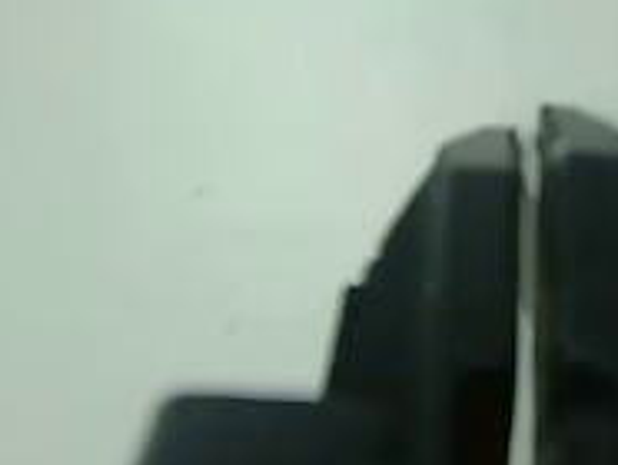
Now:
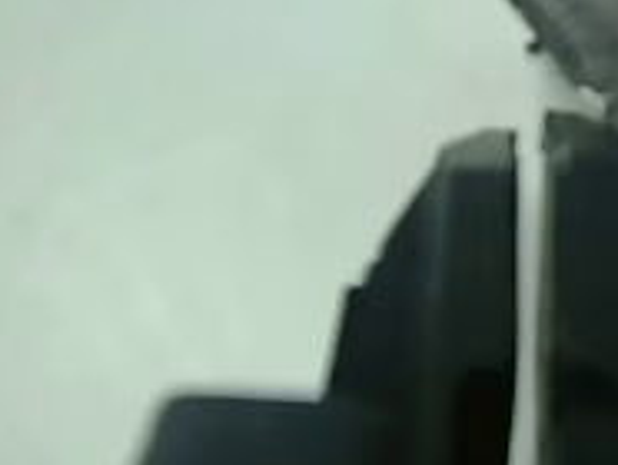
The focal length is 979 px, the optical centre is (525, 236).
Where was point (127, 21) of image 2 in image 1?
out of view
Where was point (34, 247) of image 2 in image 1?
out of view
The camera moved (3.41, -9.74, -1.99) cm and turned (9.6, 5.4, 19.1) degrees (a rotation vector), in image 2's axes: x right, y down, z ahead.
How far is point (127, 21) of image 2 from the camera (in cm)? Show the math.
In image 1: out of view, so can't triangulate
Depth ~ 15.0 cm
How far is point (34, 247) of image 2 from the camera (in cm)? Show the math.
In image 1: out of view, so can't triangulate
Depth ~ 15.1 cm
